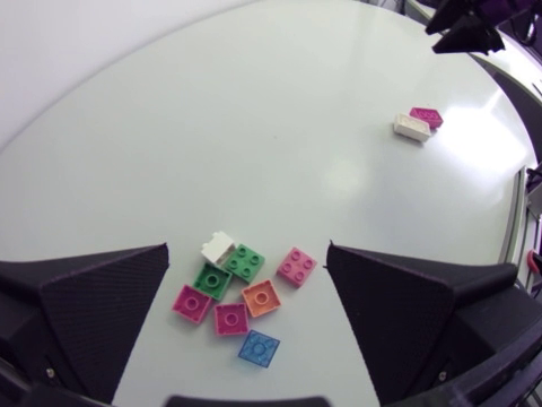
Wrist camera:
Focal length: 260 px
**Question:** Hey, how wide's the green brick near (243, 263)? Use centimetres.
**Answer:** 3.3 centimeters

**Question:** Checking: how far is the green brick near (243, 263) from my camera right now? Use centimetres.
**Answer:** 25.9 centimeters

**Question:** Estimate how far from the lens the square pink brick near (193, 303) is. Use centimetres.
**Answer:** 24.4 centimeters

